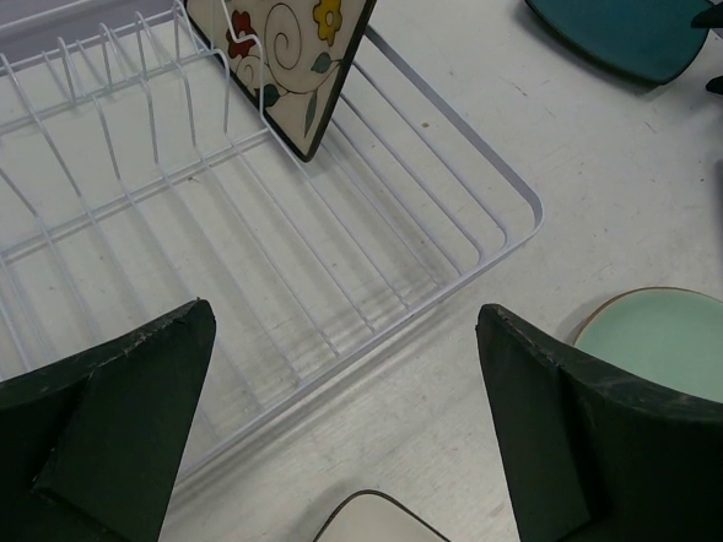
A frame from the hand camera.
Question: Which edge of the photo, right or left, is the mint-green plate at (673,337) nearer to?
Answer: Right.

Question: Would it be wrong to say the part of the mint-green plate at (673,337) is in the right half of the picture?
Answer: No.

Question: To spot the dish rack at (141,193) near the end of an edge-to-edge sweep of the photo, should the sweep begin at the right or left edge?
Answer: Right.

